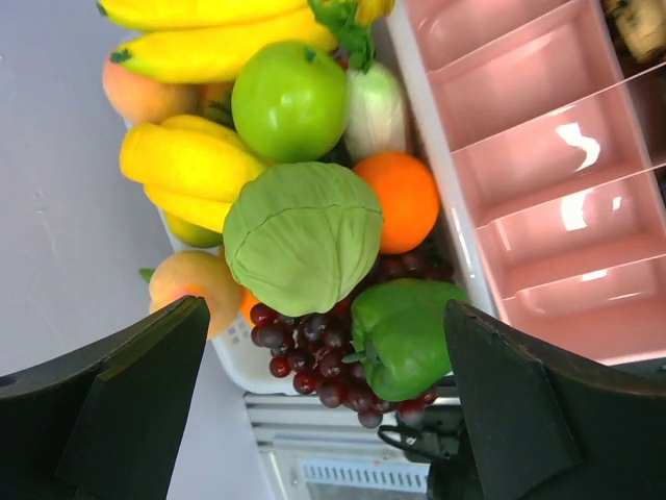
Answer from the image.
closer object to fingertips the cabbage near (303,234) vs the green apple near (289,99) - the cabbage
